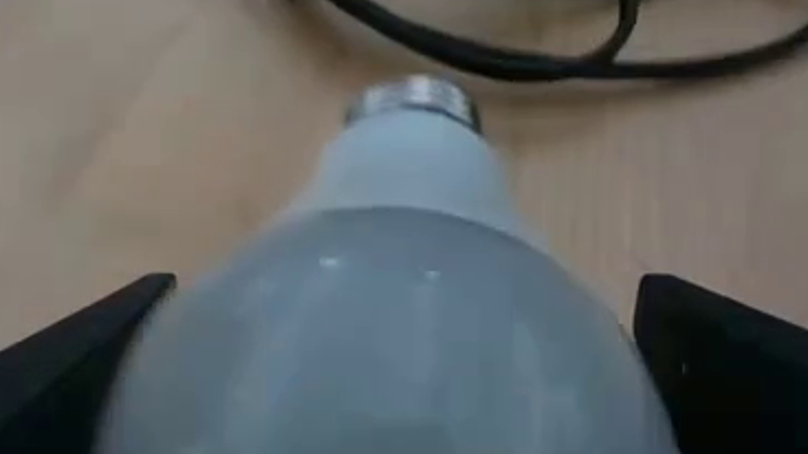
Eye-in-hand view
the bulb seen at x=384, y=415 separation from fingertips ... 4.4cm
